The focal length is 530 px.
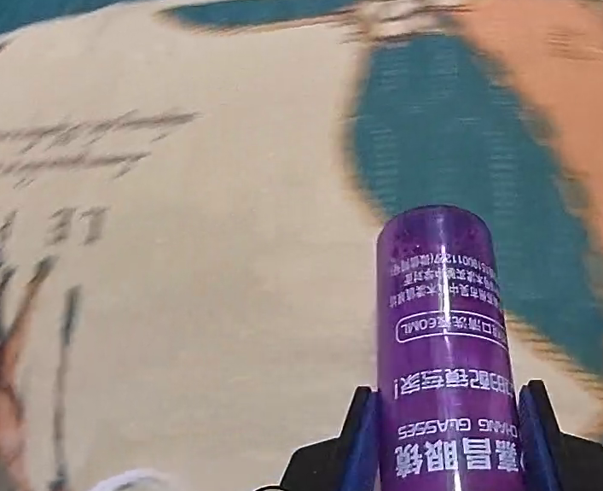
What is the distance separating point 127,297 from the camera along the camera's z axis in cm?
17.3

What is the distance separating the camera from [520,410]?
3.99 inches

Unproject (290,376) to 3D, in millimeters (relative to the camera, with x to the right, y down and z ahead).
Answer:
(-4, 38, 152)

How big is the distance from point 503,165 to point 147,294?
125 mm

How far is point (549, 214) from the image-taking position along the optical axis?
15.1cm

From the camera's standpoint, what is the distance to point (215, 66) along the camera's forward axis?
7.87 inches

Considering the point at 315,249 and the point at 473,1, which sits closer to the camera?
the point at 315,249

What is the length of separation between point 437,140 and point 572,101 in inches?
2.04

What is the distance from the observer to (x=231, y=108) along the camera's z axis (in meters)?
0.191

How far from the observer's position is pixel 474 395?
9.8cm

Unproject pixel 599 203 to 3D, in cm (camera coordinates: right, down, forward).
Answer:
(9.4, -1.5, 14.8)

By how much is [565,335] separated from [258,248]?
0.099 metres

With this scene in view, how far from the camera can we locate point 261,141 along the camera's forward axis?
18.3 centimetres

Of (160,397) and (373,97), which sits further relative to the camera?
(373,97)

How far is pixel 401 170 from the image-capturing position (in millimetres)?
168

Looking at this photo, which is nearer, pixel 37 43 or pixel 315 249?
pixel 315 249

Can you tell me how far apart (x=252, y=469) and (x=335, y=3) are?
173 millimetres

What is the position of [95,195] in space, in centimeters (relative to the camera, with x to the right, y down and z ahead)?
(-8.1, -1.9, 19.1)

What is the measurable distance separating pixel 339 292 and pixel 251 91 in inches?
3.33

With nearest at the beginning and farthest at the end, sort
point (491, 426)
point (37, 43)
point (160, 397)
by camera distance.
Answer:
point (491, 426) → point (160, 397) → point (37, 43)

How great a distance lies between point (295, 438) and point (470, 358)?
0.215 ft

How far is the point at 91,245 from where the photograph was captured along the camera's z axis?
7.24 inches

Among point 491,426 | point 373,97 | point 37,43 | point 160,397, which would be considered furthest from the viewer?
point 37,43
